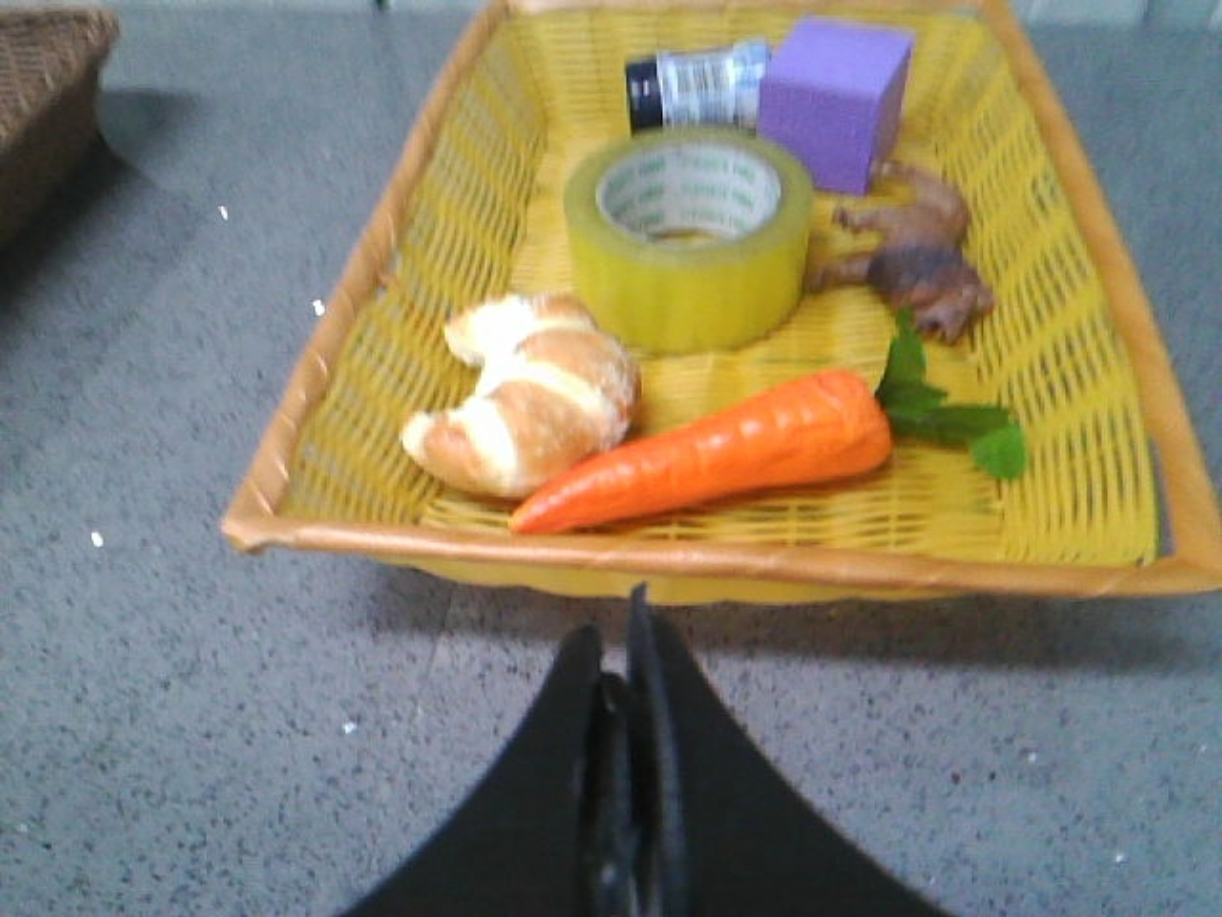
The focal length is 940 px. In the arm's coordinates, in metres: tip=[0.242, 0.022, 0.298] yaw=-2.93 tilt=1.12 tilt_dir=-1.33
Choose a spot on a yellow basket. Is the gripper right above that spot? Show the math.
Yellow basket: at (1110, 514)
Going straight down, the gripper lands: below the image
Gap right in the image: about 0.144 m
Gap up in the image: about 0.128 m
Image right, in the arm's axes = (cos(yaw), sin(yaw)) = (cos(-2.93), sin(-2.93)) = (-0.978, -0.210)
Image up, in the arm's axes = (-sin(yaw), cos(yaw)) = (0.210, -0.978)
Move = gap right * image right + gap up * image up = 0.144 * (-0.978, -0.210) + 0.128 * (0.210, -0.978) = (-0.114, -0.155) m
Target = tip + move = (0.242, 0.022) + (-0.114, -0.155) = (0.128, -0.133) m
Distance to move = sqrt((-0.114)^2 + (-0.155)^2) = 0.192 m
Lined up (within 0.02 m)? 0.192 >= 0.02, so no
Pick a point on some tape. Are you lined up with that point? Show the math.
Tape: at (690, 218)
Going straight down, the gripper lands: below the image
Gap right in the image: about 0.028 m
Gap up in the image: about 0.341 m
Image right, in the arm's axes = (cos(yaw), sin(yaw)) = (cos(-2.93), sin(-2.93)) = (-0.978, -0.210)
Image up, in the arm's axes = (-sin(yaw), cos(yaw)) = (0.210, -0.978)
Move = gap right * image right + gap up * image up = 0.028 * (-0.978, -0.210) + 0.341 * (0.210, -0.978) = (0.044, -0.339) m
Target = tip + move = (0.242, 0.022) + (0.044, -0.339) = (0.286, -0.317) m
Distance to move = sqrt(0.044^2 + (-0.339)^2) = 0.342 m
Lined up (within 0.02 m)? 0.342 >= 0.02, so no
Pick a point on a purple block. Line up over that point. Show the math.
Purple block: at (833, 81)
Going straight down, the gripper lands: below the image
Gap right in the image: about 0.098 m
Gap up in the image: about 0.372 m
Image right, in the arm's axes = (cos(yaw), sin(yaw)) = (cos(-2.93), sin(-2.93)) = (-0.978, -0.210)
Image up, in the arm's axes = (-sin(yaw), cos(yaw)) = (0.210, -0.978)
Move = gap right * image right + gap up * image up = 0.098 * (-0.978, -0.210) + 0.372 * (0.210, -0.978) = (-0.018, -0.384) m
Target = tip + move = (0.242, 0.022) + (-0.018, -0.384) = (0.224, -0.362) m
Distance to move = sqrt((-0.018)^2 + (-0.384)^2) = 0.384 m
Lined up to begin with (within 0.02 m)? 0.384 >= 0.02, so no
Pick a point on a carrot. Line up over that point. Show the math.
Carrot: at (816, 428)
Going straight down, the gripper lands: below the image
Gap right in the image: about 0.061 m
Gap up in the image: about 0.171 m
Image right, in the arm's axes = (cos(yaw), sin(yaw)) = (cos(-2.93), sin(-2.93)) = (-0.978, -0.210)
Image up, in the arm's axes = (-sin(yaw), cos(yaw)) = (0.210, -0.978)
Move = gap right * image right + gap up * image up = 0.061 * (-0.978, -0.210) + 0.171 * (0.210, -0.978) = (-0.024, -0.180) m
Target = tip + move = (0.242, 0.022) + (-0.024, -0.180) = (0.218, -0.158) m
Distance to move = sqrt((-0.024)^2 + (-0.180)^2) = 0.182 m
Lined up to begin with (within 0.02 m)? 0.182 >= 0.02, so no
